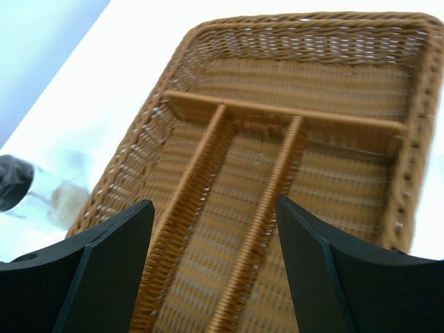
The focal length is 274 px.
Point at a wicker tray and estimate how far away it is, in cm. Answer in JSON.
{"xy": [298, 24], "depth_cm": 30.5}
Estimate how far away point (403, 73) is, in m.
0.281
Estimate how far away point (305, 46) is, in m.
0.324
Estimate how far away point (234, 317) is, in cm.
22.4
